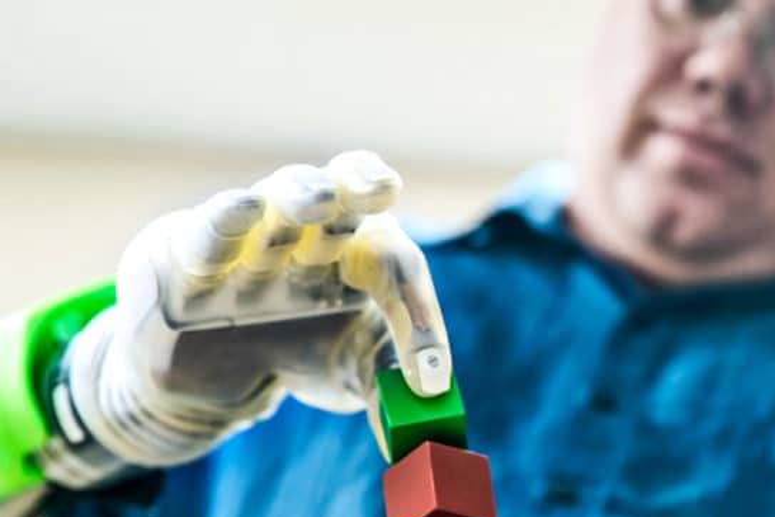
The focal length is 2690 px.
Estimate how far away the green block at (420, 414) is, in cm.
86.5
